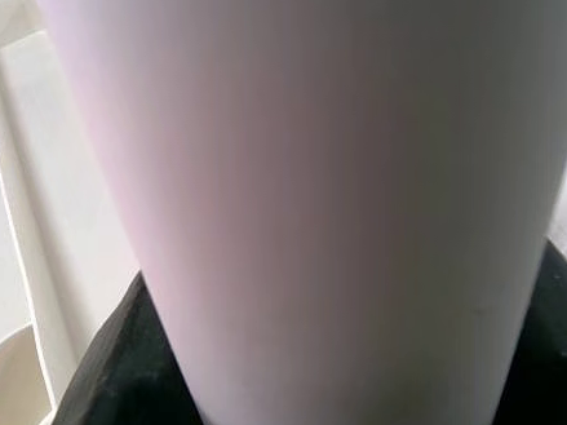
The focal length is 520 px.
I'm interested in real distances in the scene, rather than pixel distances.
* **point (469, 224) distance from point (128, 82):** 0.038 metres.
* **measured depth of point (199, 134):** 0.050 metres.
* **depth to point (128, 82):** 0.049 metres.
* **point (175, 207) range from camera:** 0.055 metres.
